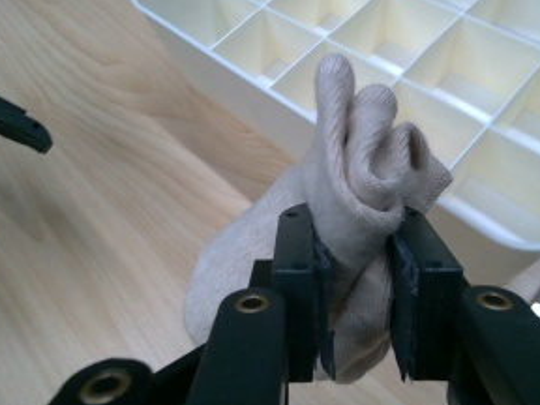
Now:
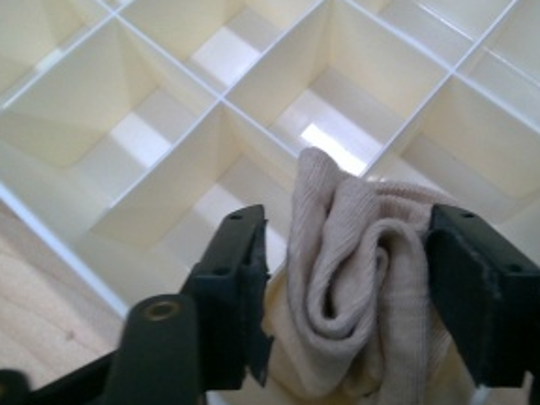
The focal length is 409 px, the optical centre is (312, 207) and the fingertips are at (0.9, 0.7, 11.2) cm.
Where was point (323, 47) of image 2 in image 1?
[450, 59]
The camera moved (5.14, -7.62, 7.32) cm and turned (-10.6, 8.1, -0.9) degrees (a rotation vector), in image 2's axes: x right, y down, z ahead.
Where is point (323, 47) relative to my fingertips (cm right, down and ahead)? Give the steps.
Match in image 1: (450, 59)
Lens distortion: small
With the camera's turn undone = (450, 59) rotated by (10.6, -8.1, 0.9) degrees = (400, -24)
Disparity in x = 400 − 323 = 77 px
Pixels from centre = 400 − 312 = 88 px
Depth = (focal length × move right − pixels from centre × move ahead) ÷ disparity = (409 × 5.14 − 88 × 7.32) ÷ 77 = (2102.26 − 644.16) ÷ 77 = 1458.1 ÷ 77 = 18.9 cm
Right of the camera = (x − centre x) × depth ÷ focal length = (323 − 312) × 18.9 ÷ 409 = 0.5 cm
Down from the camera = (y − centre y) × depth ÷ focal length = (47 − 207) × 18.9 ÷ 409 = -7.4 cm
Offset = (right, down, depth) − fingertips = (0.5, -7.4, 18.9) − (0.9, 0.7, 11.2) = (-0.4, -8.1, 7.7) cm
Between the fingers? no
